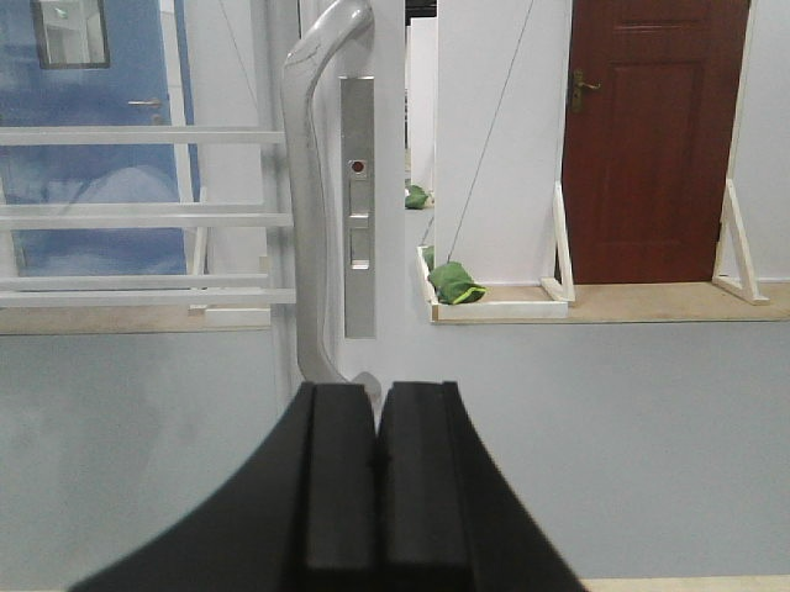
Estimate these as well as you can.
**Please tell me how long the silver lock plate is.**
20.9cm

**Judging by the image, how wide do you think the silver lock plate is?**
2.4cm

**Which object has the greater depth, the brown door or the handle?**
the brown door

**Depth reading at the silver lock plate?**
48.4cm

